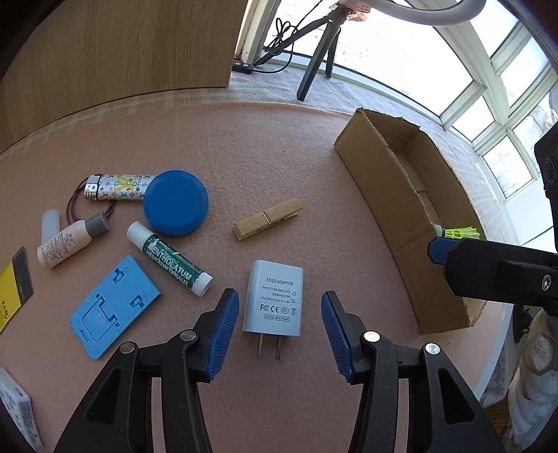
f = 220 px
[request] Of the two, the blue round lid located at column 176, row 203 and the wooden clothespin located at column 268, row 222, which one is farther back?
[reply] wooden clothespin
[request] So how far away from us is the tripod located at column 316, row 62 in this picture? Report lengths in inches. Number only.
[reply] 9.7
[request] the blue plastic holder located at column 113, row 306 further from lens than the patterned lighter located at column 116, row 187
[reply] Nope.
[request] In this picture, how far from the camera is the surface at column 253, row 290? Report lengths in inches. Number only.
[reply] 5.0
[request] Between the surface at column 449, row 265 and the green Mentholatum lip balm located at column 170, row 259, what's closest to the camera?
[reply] surface at column 449, row 265
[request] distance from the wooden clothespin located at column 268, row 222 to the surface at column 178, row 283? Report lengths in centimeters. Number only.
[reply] 7.9
